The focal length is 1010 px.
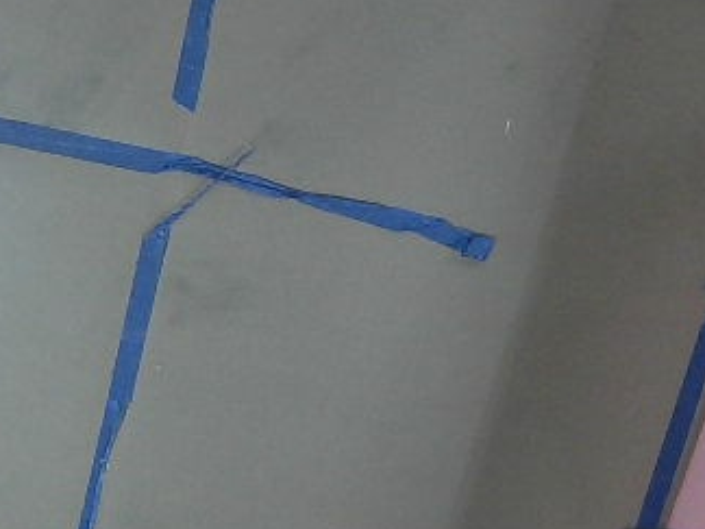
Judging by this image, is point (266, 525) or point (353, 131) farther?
point (266, 525)

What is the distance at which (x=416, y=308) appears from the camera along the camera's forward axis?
1.395ft

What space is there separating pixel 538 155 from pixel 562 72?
34 millimetres

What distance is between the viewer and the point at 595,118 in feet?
1.371

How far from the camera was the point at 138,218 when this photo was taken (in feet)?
1.296

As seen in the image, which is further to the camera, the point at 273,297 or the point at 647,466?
the point at 647,466

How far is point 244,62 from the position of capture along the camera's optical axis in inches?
15.24

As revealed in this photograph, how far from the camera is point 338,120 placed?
400 millimetres

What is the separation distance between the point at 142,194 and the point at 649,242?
209 millimetres

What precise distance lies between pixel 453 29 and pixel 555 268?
4.26 inches

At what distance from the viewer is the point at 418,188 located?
1.353 feet

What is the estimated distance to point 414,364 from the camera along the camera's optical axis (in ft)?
1.415

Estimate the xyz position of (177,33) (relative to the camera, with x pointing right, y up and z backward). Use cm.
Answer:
(-6.7, 8.9, -38.0)

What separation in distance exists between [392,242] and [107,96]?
12.9 cm

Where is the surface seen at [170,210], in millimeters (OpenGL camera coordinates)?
(-72, 21, -397)

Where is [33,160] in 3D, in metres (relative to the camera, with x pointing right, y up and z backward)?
(-0.124, 0.040, -0.382)

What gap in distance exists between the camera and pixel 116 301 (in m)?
0.402

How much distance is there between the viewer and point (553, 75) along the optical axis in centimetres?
41.0

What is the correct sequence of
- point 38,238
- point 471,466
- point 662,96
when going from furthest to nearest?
1. point 471,466
2. point 662,96
3. point 38,238

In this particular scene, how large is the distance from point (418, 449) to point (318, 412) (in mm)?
46

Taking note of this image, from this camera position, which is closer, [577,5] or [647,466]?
[577,5]

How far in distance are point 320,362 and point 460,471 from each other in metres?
0.079

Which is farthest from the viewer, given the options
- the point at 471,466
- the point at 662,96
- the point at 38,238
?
the point at 471,466
